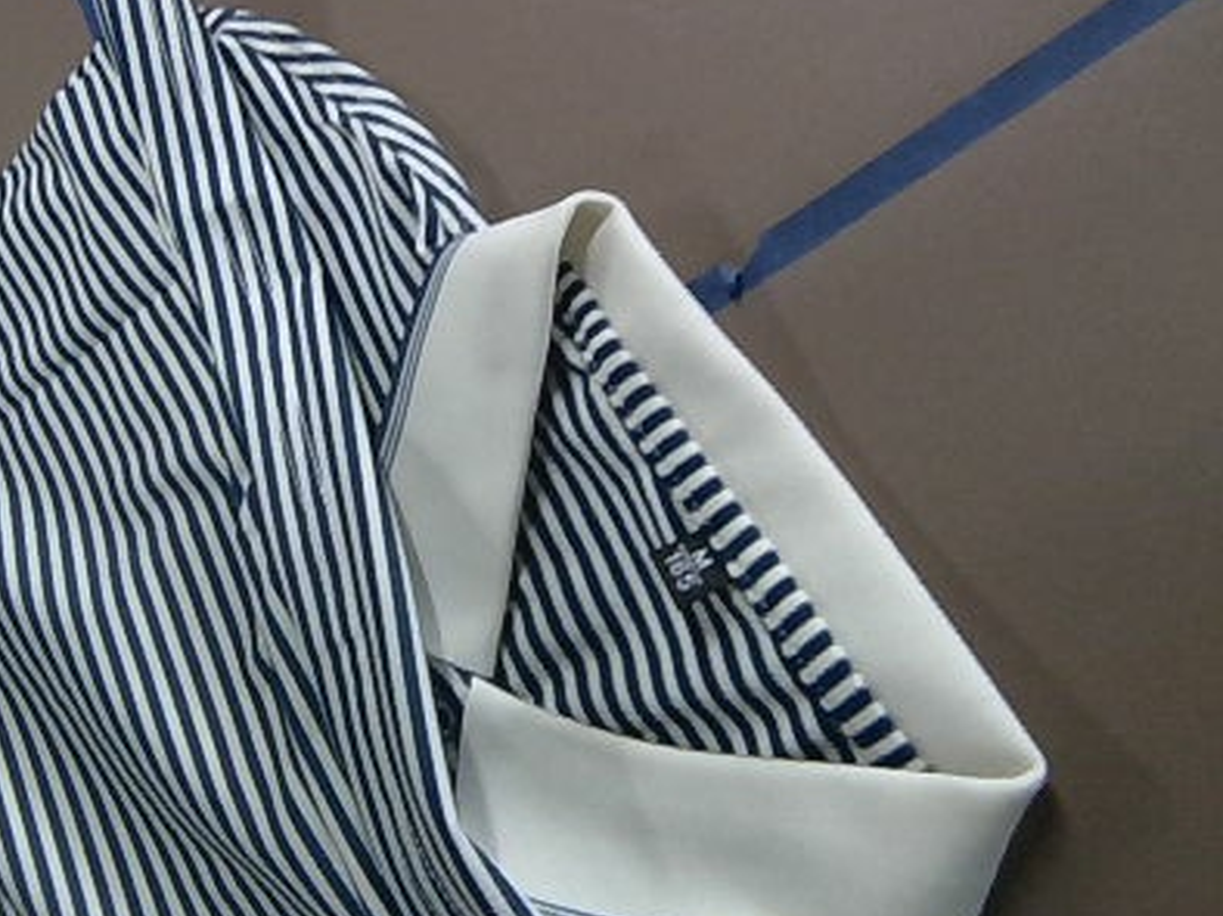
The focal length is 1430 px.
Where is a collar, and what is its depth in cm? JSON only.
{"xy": [824, 867], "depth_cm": 28.9}
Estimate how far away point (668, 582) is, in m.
0.322
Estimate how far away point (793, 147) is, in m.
0.335
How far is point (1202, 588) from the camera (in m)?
0.278
